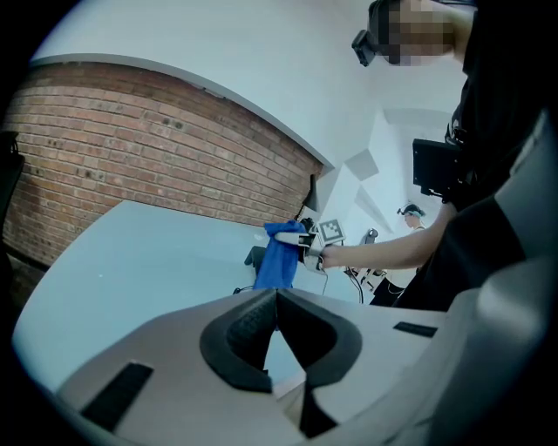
the telephone at (254,257) distance from viewpoint (centimetres): 41.3
the point at (365,254) / the telephone at (254,257) distance (centimetres): 34.2
viewer distance to the point at (209,118) (centimetres): 54.1
depth reading for the point at (398,225) (centimetres): 363.4
Euclidean the point at (264,106)–the point at (398,225) (centimetres): 524.9
distance from the point at (345,120) to the point at (209,118) (centimetres): 98.6
3D distance between the point at (173,183) and the point at (158,259) (centimetres): 46.9
distance from camera to the point at (264,106) (centimetres): 54.7
